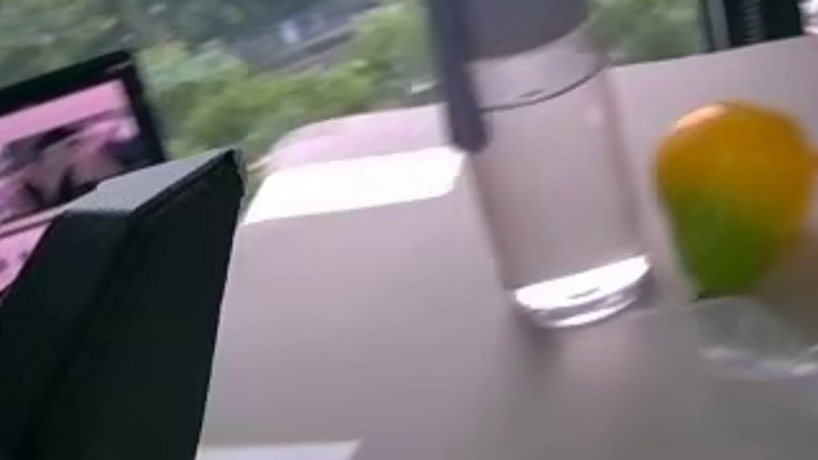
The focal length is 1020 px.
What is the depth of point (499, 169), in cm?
40.5
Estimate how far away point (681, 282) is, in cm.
40.7
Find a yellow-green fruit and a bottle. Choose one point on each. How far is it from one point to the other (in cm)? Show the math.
Yellow-green fruit: pixel (734, 172), depth ≈ 40.8 cm
Bottle: pixel (525, 85), depth ≈ 38.9 cm
Difference in the image plane ≈ 9.2 cm
Depth difference = 40.8 − 38.9 = 1.9 cm
Distance = √(difference in the image plane² + depth difference²) = √(9.2² + 1.9²) = 9.4 cm
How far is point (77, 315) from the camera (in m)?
0.069
